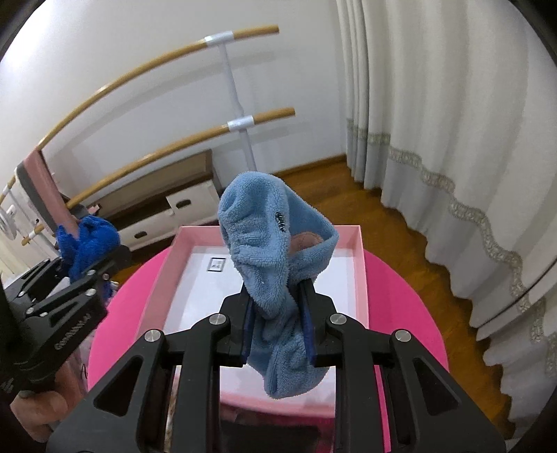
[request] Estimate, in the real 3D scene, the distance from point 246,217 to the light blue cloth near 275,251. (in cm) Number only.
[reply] 1.8
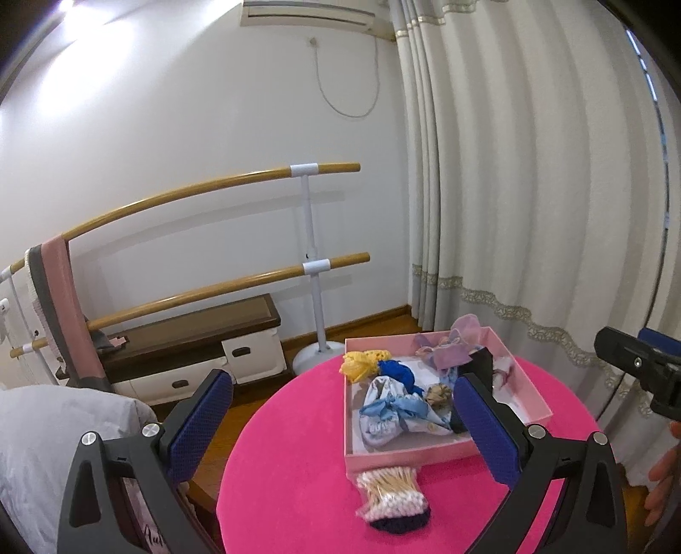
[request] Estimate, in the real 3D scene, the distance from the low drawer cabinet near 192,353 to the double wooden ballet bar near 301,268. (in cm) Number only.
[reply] 69.1
